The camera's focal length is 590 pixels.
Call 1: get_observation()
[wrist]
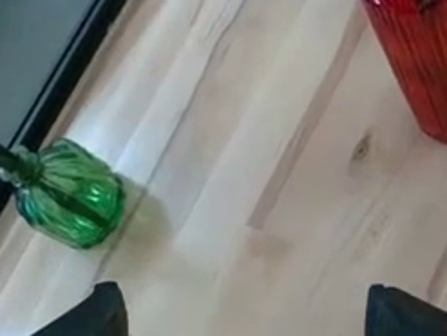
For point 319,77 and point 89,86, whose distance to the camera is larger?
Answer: Point 89,86.
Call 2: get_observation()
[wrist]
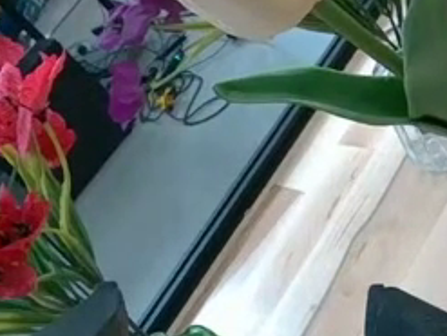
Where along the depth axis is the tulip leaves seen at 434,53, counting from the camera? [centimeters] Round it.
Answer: 15 centimeters.
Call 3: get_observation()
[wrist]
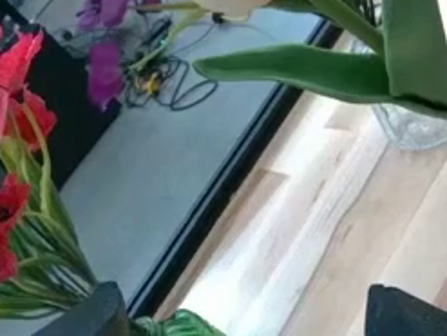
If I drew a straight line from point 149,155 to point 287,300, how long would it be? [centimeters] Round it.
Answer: 211 centimeters.
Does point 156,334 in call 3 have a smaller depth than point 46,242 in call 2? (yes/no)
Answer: No.
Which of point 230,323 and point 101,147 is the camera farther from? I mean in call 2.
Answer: Point 101,147.
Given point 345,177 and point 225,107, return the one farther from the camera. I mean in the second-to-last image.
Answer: Point 225,107.
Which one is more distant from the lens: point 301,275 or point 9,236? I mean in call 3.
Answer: Point 301,275.
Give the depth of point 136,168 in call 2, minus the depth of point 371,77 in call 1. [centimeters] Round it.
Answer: 230 centimeters.
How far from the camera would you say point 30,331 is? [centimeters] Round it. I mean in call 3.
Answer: 226 centimeters.
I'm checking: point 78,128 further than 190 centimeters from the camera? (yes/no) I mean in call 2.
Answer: Yes.
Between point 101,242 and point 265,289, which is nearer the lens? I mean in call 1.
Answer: Point 265,289.
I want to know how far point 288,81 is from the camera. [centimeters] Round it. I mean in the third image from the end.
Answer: 40 centimeters.
